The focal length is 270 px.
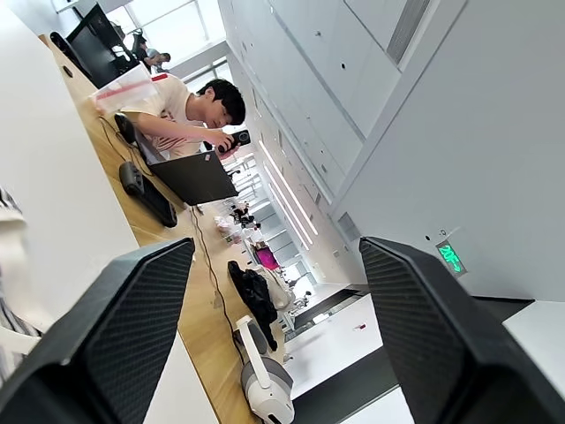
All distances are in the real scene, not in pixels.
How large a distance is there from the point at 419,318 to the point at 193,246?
3.23 inches

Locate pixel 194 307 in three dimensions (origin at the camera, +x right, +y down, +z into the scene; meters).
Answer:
(-0.205, 0.189, 0.639)

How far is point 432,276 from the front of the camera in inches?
2.63

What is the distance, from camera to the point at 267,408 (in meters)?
0.586

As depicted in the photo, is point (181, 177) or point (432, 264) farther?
point (181, 177)

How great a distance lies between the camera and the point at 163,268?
0.267 feet

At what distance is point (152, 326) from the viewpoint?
75mm

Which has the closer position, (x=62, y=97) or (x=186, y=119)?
(x=62, y=97)

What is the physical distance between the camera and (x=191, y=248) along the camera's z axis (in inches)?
4.10

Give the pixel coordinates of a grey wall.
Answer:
(459, 116)

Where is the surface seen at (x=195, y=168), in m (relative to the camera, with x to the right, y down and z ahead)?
(-0.306, -0.216, 0.966)

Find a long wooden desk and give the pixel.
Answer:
[190,292]

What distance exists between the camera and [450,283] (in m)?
0.065

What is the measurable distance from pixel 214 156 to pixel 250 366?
0.663 m

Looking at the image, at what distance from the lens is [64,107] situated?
21.84 inches

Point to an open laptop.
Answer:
[199,175]

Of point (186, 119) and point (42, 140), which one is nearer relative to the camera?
point (42, 140)

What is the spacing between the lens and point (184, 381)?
43.8 centimetres

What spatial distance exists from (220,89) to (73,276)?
1.097m

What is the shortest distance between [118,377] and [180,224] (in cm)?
89.5
